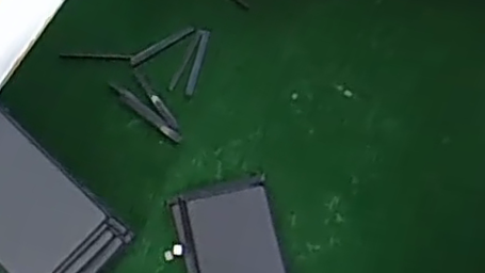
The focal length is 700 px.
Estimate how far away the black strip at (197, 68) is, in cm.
40.8
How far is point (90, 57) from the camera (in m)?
0.409
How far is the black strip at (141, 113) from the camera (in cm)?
39.3
